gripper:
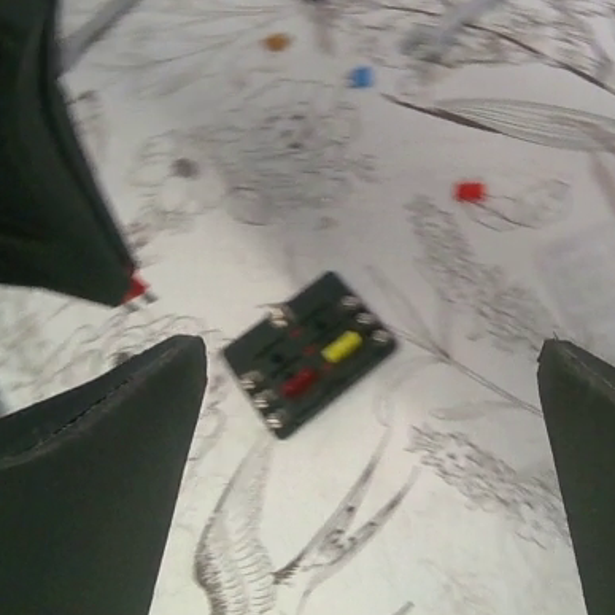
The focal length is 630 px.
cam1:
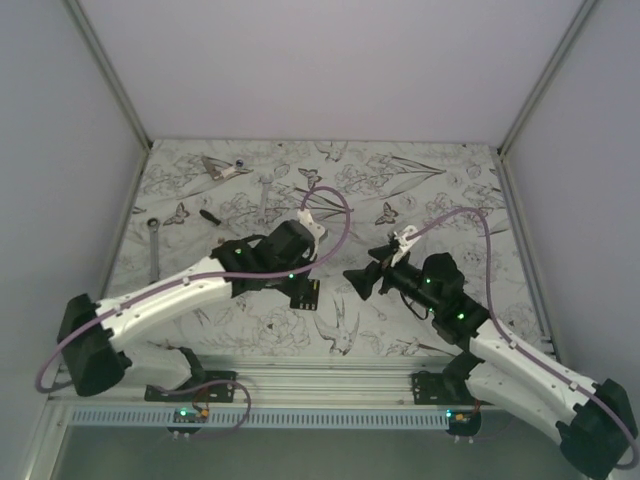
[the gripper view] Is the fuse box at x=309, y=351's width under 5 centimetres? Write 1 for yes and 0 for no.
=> 0
